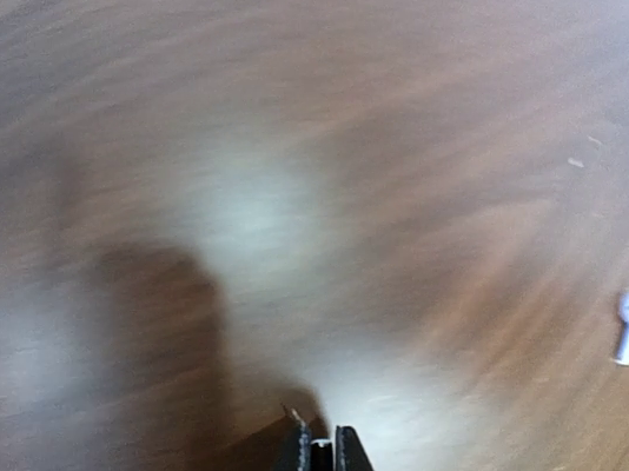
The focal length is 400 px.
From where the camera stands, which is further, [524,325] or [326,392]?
[524,325]

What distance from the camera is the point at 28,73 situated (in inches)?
3.44

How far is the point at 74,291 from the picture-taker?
8.7 centimetres

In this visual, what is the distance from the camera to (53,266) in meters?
0.086

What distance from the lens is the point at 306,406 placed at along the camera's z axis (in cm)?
10.0

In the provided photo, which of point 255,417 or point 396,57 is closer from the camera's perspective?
point 255,417

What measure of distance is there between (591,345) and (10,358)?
203mm

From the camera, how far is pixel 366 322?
10.7cm

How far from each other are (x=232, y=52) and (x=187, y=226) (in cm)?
5.2

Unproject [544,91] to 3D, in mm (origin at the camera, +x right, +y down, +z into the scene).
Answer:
(96, -60, 139)

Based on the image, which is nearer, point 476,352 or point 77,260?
point 77,260

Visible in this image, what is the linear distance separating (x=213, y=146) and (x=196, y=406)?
6.8 centimetres

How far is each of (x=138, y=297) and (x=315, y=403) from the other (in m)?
0.054

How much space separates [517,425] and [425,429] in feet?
0.135

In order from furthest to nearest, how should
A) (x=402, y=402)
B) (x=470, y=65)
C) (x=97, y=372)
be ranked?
(x=470, y=65)
(x=402, y=402)
(x=97, y=372)

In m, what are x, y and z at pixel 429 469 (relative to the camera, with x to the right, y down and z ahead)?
(0.036, 0.074, 0.108)

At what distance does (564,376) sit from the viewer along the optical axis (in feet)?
0.417

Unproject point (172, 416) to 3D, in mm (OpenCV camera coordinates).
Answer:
(-37, 46, 90)

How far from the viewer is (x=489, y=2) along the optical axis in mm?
136

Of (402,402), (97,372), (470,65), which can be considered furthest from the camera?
(470,65)

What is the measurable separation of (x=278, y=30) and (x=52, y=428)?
13.0 cm

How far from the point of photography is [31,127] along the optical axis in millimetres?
87

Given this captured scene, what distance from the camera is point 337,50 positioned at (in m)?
0.113
